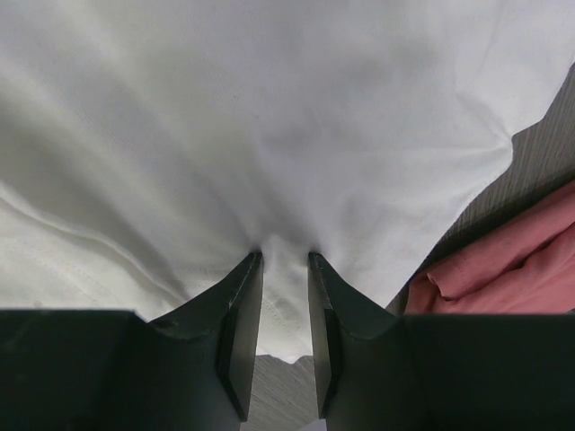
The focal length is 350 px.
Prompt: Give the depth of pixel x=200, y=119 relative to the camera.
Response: The camera is 10.6 cm from pixel x=200, y=119.

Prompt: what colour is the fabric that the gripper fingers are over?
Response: white

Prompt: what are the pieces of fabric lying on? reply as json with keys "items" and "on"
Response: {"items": "pieces of fabric", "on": "greyish surface"}

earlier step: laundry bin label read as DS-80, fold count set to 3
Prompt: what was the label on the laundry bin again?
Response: DS-80

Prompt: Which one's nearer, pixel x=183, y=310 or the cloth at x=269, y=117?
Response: Pixel x=183, y=310, I think.

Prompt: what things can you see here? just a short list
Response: white cloth, reddish-pink cloth, dark gripper fingers, greyish surface

